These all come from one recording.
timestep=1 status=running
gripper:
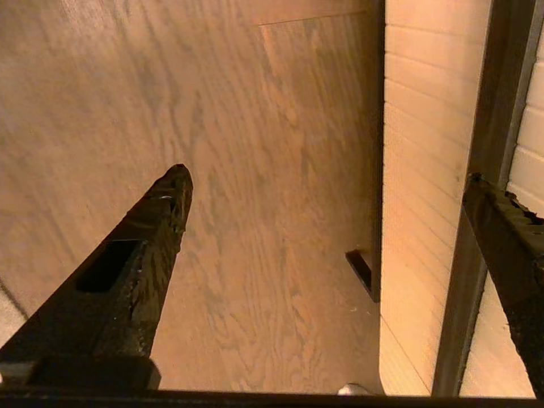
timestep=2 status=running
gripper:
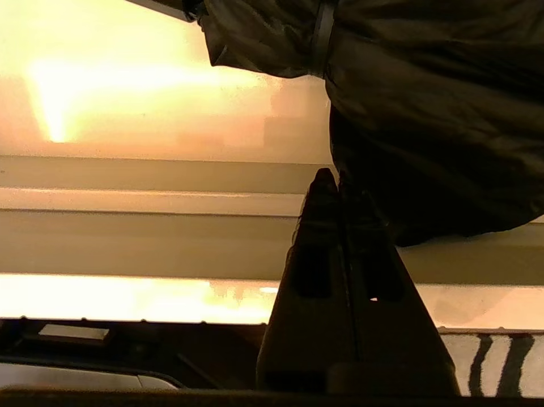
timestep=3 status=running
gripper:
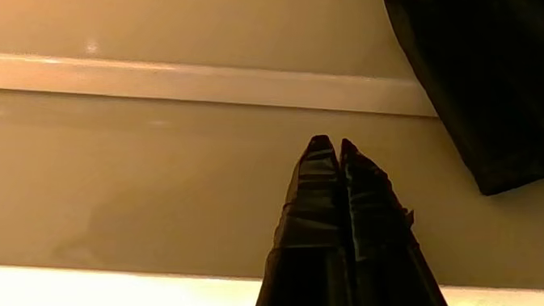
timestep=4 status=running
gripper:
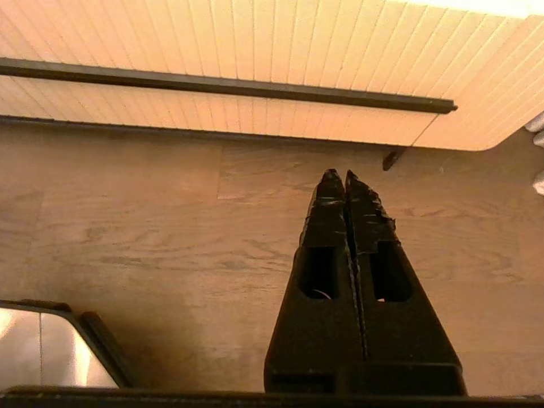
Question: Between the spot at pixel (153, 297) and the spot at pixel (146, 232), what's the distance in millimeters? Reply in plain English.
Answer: Roughly 118 millimeters.

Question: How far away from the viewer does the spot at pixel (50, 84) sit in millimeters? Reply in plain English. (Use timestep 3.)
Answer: Somewhere near 178 millimeters.

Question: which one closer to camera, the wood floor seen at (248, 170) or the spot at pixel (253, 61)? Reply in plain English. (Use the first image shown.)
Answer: The spot at pixel (253, 61), it seems.

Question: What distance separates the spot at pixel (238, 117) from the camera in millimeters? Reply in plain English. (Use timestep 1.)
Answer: That's 415 millimeters.

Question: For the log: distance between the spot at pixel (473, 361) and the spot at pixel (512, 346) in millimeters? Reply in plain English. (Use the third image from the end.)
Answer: Just about 70 millimeters.

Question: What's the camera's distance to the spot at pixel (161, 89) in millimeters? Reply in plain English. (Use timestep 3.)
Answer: Depth: 179 millimeters.

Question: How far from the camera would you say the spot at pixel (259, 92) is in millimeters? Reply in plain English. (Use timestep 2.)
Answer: About 218 millimeters from the camera.

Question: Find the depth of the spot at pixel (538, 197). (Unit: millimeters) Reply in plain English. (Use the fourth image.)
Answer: Depth: 732 millimeters.

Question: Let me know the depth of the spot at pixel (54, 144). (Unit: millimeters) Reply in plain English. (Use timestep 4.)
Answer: The depth is 741 millimeters.

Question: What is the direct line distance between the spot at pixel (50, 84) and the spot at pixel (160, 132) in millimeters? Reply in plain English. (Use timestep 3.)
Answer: My estimate is 41 millimeters.

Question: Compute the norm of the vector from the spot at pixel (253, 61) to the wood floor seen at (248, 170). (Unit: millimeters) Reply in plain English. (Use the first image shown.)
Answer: 125 millimeters

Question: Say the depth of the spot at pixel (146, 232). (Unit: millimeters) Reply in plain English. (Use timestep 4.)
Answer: Roughly 684 millimeters.

